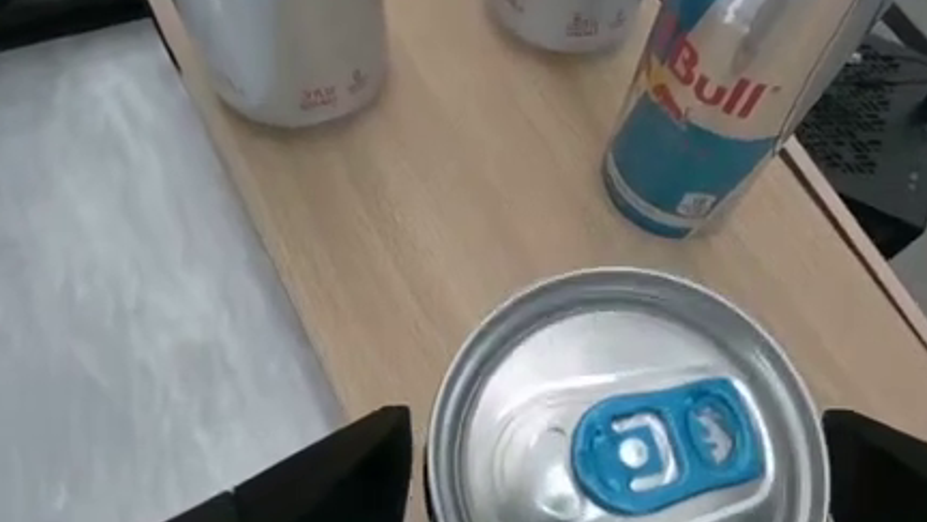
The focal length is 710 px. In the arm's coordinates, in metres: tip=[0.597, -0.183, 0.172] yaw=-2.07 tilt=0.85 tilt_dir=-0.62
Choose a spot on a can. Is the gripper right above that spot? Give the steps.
Can: at (625, 462)
Going straight down, the gripper lands at: (615, 453)
Offset right in the image ≈ 0.002 m
Offset up in the image ≈ -0.001 m
Image right, in the arm's axes = (cos(yaw), sin(yaw)) = (cos(-2.07), sin(-2.07)) = (-0.479, -0.878)
Image up, in the arm's axes = (-sin(yaw), cos(yaw)) = (0.878, -0.479)
Move = offset right · image right + offset up · image up = 0.002 · (-0.479, -0.878) + (-0.001) · (0.878, -0.479) = (-0.002, -0.001) m
Target = tip + move = (0.597, -0.183) + (-0.002, -0.001) = (0.595, -0.184) m
Length of the move = √((-0.002)² + (-0.001)²) = 0.002 m
Lined up (within 0.02 m)? 0.002 < 0.02, so yes
